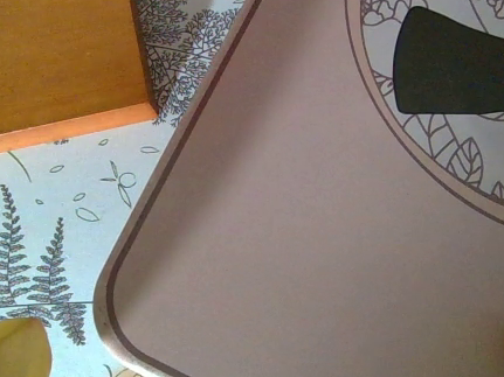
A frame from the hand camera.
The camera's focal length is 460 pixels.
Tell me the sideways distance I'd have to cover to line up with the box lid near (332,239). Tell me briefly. Roughly 0.5 inches to the right for the box lid near (332,239).
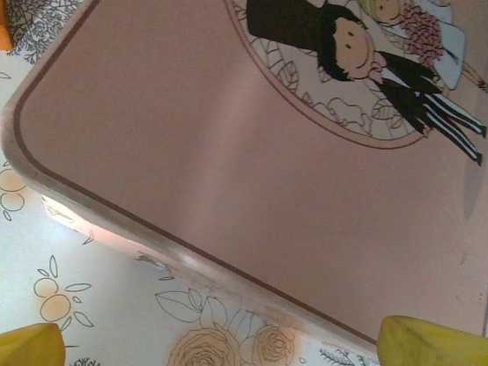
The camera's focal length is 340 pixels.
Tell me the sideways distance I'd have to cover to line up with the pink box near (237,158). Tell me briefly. Roughly 0.2 inches to the right for the pink box near (237,158).
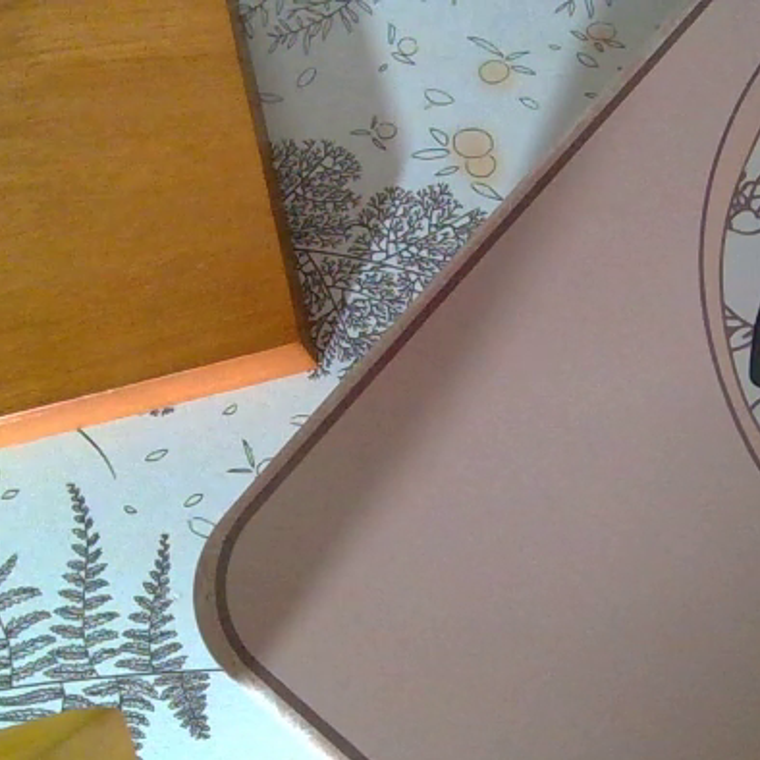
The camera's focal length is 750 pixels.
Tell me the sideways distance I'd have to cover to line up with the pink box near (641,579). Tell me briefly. Roughly 0.7 inches to the right for the pink box near (641,579).
